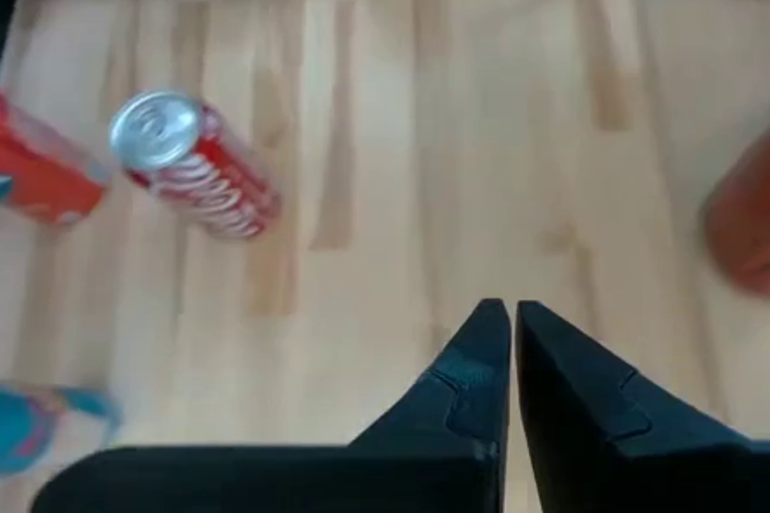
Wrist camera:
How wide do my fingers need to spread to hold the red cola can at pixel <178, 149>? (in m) 0.06 m
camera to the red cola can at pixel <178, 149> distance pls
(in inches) 13 in
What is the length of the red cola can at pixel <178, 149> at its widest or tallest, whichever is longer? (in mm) 126 mm
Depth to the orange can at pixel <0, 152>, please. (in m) 0.36 m
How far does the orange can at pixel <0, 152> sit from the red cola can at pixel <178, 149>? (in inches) 5 in
